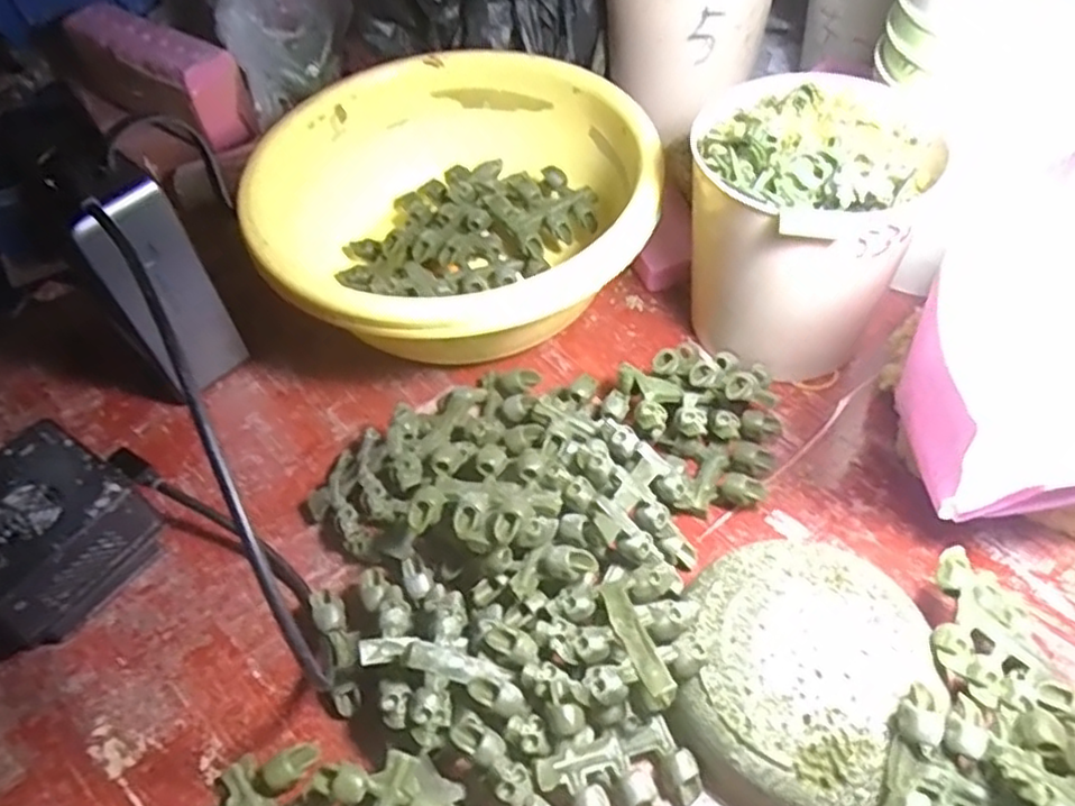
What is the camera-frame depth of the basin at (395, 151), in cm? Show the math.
Opposite edges: (236, 207), (659, 207)
True span across the line of sight ≈ 25.2 cm
Apparent span = 659 - 236 = 423 px
Focal length ≈ 760 px
Depth = focal length · true span / apparent span = 760 · 25.2 / 423 = 45.3 cm
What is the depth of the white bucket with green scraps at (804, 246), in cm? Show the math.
Opposite edges: (820, 72), (820, 378)
True span across the line of sight ≈ 16.0 cm
Apparent span = 378 - 72 = 306 px
Depth = focal length · true span / apparent span = 760 · 16.0 / 306 = 39.7 cm
